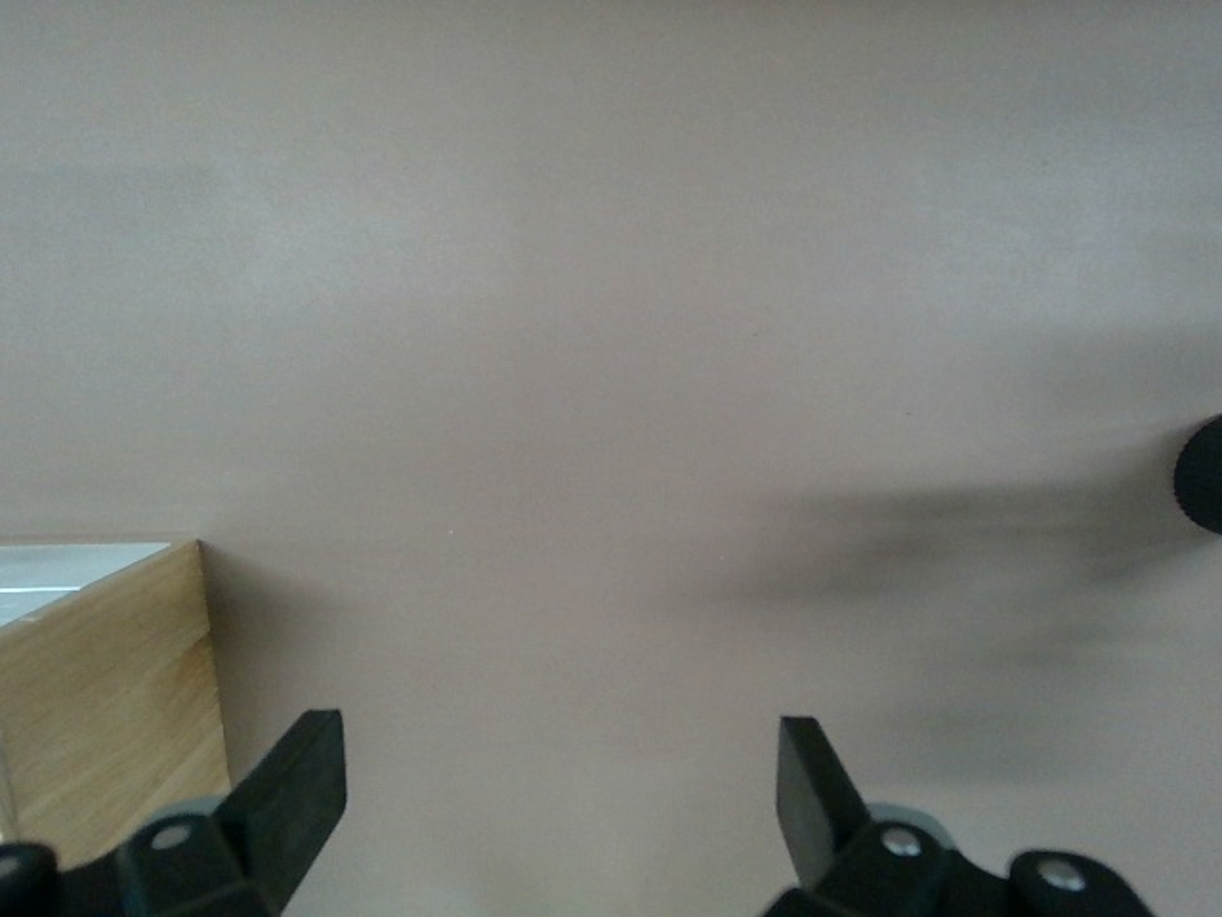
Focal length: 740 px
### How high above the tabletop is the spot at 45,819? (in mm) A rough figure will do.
178

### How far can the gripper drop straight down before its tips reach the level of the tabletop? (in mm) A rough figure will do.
395

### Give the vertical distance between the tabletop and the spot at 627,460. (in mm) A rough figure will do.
0

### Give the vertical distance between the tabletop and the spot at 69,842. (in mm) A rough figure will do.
164

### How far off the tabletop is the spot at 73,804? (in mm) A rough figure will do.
157

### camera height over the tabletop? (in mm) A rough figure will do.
545

